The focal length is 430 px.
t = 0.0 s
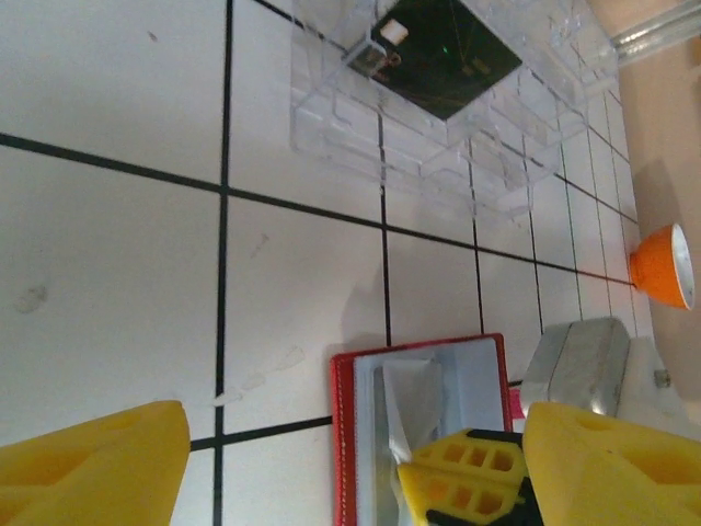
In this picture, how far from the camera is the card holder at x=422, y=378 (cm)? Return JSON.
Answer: {"answer_cm": 23.3}
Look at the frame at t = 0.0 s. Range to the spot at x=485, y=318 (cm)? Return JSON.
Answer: {"answer_cm": 31.2}
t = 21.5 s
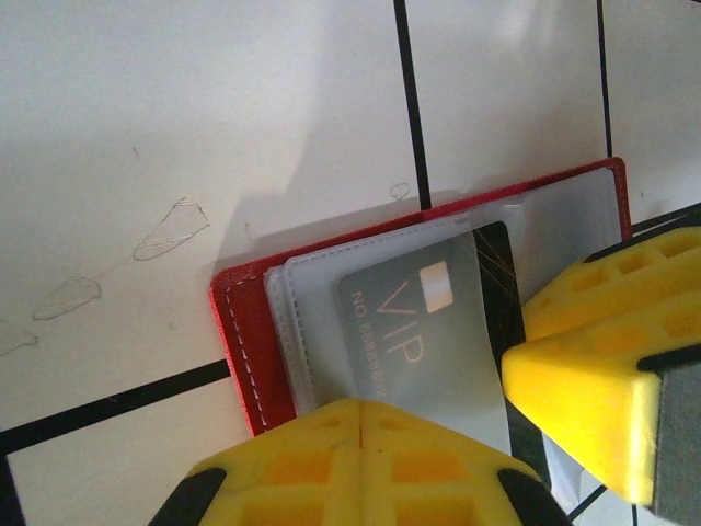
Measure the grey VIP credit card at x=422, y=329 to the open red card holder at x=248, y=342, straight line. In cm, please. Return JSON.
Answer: {"answer_cm": 4.2}
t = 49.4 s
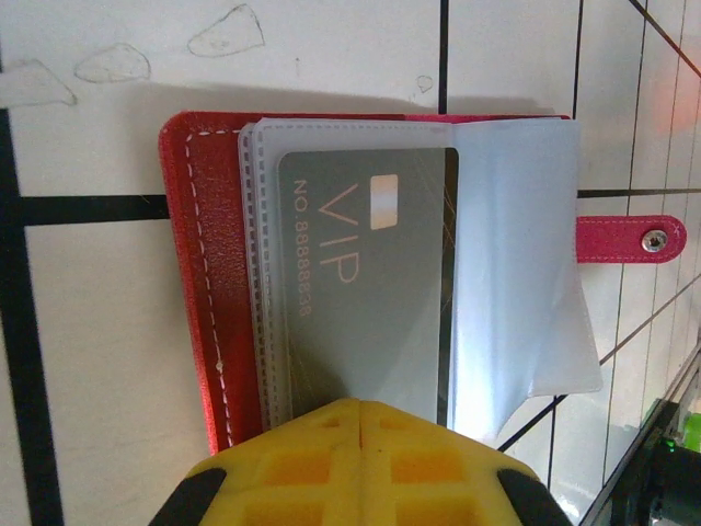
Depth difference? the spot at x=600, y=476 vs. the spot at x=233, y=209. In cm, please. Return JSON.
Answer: {"answer_cm": 21.4}
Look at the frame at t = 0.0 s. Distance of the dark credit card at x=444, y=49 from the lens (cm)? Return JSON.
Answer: {"answer_cm": 20.8}
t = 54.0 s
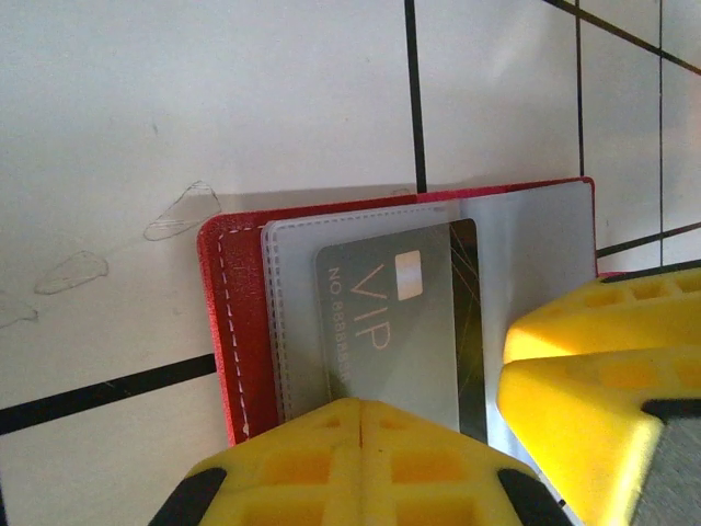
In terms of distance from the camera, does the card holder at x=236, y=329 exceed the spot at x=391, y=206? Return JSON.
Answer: {"answer": false}
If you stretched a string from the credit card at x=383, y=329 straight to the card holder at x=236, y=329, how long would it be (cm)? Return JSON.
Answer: {"answer_cm": 3.5}
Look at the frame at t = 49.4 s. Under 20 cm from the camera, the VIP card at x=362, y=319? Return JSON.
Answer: {"answer": true}
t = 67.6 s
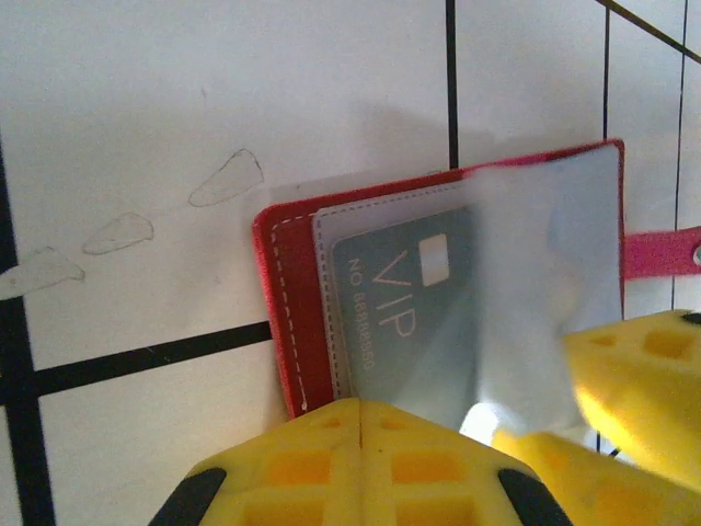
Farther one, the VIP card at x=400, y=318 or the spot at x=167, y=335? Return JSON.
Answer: {"answer": "VIP card at x=400, y=318"}
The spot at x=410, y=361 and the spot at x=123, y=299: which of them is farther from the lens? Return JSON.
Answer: {"answer": "spot at x=410, y=361"}
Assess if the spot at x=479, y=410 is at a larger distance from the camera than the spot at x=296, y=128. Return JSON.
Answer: {"answer": true}
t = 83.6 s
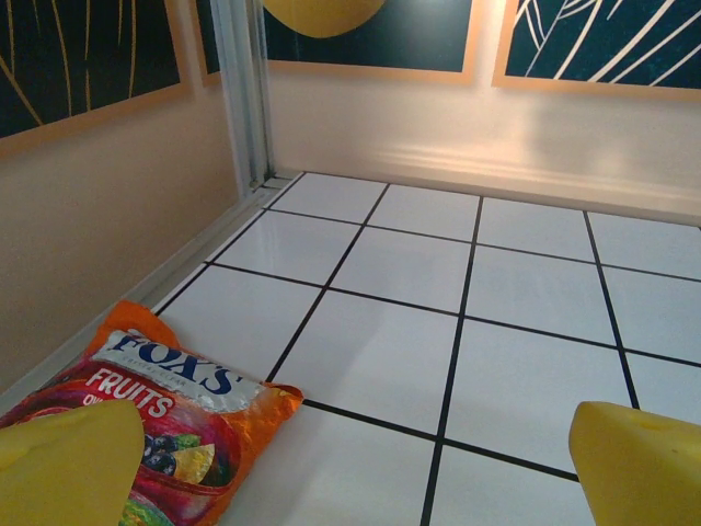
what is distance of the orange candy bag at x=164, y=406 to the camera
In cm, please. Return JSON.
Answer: {"answer_cm": 19.0}
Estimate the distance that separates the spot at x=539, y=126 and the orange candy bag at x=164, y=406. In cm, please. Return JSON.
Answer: {"answer_cm": 41.7}
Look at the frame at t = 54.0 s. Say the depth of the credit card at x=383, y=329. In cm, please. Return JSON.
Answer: {"answer_cm": 9.8}
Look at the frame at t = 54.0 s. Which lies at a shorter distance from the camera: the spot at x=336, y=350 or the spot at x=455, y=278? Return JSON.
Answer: {"answer": "spot at x=336, y=350"}
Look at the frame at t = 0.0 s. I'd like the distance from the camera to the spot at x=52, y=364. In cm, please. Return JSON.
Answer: {"answer_cm": 13.2}
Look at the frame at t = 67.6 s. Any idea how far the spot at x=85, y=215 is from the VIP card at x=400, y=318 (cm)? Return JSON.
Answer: {"answer_cm": 6.4}
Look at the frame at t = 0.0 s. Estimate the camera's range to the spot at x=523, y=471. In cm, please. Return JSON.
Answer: {"answer_cm": 17.3}
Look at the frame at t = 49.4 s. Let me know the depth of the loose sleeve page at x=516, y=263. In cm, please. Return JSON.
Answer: {"answer_cm": 13.9}
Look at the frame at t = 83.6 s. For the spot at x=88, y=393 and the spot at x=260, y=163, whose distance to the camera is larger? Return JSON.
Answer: {"answer": "spot at x=260, y=163"}
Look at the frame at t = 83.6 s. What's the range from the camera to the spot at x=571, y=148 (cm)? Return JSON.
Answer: {"answer_cm": 43.4}
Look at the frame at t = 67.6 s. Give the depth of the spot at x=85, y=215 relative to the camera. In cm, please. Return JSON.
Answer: {"answer_cm": 6.5}
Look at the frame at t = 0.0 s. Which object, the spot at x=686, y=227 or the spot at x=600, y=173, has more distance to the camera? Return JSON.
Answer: {"answer": "spot at x=686, y=227"}
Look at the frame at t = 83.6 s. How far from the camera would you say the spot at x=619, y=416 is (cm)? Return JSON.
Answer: {"answer_cm": 8.1}
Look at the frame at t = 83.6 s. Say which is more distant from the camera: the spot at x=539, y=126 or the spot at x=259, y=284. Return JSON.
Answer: {"answer": "spot at x=539, y=126"}
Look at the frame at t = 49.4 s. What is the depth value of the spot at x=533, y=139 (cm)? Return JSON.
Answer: {"answer_cm": 13.8}
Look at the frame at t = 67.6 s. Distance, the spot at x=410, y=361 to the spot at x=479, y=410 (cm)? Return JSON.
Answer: {"answer_cm": 3.2}
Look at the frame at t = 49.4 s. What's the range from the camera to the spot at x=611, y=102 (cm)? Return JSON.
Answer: {"answer_cm": 22.0}
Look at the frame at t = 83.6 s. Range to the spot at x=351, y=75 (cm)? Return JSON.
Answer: {"answer_cm": 46.5}
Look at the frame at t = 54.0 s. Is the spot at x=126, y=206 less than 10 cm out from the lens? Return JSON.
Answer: {"answer": true}
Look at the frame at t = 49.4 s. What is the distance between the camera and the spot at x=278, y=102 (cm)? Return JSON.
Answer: {"answer_cm": 8.3}
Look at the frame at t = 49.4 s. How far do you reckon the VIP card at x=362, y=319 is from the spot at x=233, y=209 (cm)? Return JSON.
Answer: {"answer_cm": 3.6}
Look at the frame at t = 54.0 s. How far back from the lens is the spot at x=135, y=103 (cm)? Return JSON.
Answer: {"answer_cm": 7.4}
